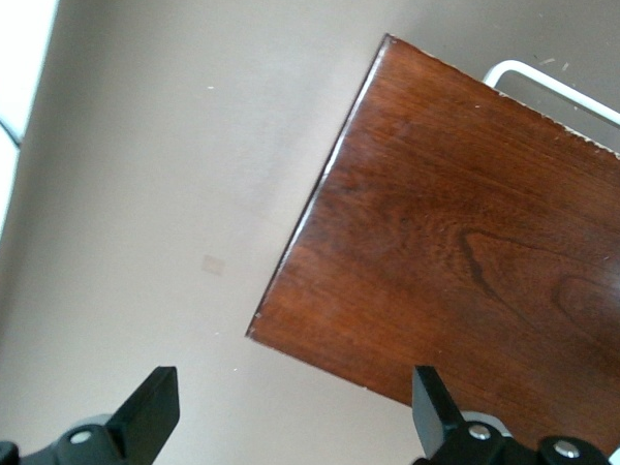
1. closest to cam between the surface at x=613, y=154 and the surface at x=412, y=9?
The surface at x=613, y=154
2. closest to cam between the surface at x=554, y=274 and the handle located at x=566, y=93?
The surface at x=554, y=274
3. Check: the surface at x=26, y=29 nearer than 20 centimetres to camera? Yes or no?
No
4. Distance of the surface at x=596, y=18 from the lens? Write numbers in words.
Forty-three centimetres
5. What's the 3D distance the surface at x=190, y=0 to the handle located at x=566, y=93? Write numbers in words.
Forty-four centimetres
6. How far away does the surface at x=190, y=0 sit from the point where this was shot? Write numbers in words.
Forty-six centimetres
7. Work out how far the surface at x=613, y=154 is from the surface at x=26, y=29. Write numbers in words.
Sixty-one centimetres
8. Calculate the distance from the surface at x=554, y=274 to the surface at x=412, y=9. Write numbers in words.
Thirty-two centimetres
